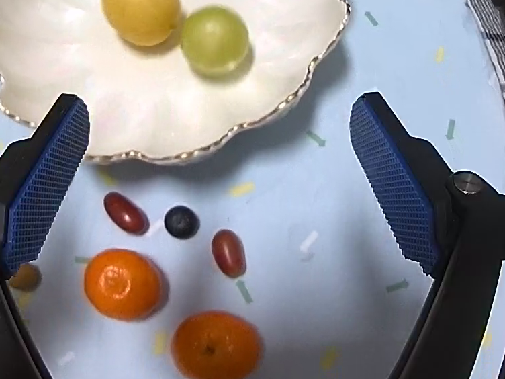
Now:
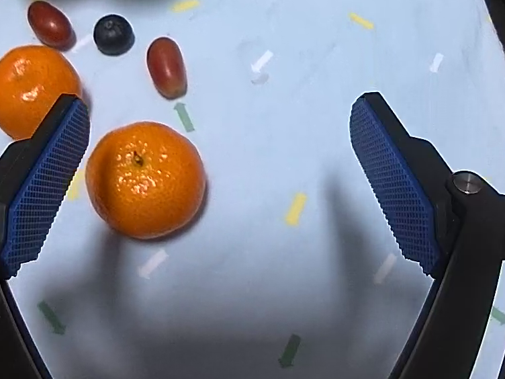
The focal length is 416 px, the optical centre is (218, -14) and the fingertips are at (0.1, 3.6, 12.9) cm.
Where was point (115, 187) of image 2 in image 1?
[194, 363]
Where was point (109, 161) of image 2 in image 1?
[188, 347]
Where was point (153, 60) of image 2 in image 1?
[217, 249]
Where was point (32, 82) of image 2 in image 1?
[121, 286]
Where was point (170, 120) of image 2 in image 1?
[233, 300]
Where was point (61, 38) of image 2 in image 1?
[136, 230]
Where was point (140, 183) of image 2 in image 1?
[212, 362]
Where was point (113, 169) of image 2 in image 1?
[191, 352]
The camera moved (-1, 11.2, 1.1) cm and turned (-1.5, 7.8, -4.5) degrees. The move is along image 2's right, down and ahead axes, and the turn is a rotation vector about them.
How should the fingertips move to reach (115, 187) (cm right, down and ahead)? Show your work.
In image 1: (194, 363)
Lens distortion: too large to triangulate
Depth by eye: about 13.4 cm
Right of the camera: about -3.7 cm
Down from the camera: about 7.3 cm
From the fingertips = (right, down, depth) - fingertips = (-3.7, 7.3, 13.4) - (0.1, 3.6, 12.9) = (-3.8, 3.7, 0.5) cm
Between the fingers? no
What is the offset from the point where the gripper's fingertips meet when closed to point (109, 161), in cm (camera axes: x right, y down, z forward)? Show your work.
In image 1: (188, 347)
Lens distortion: too large to triangulate
Depth by eye: about 14.0 cm
Right of the camera: about -4.0 cm
Down from the camera: about 6.5 cm
From the fingertips = (right, down, depth) - fingertips = (-4.0, 6.5, 14.0) - (0.1, 3.6, 12.9) = (-4.1, 2.9, 1.1) cm
Between the fingers? no
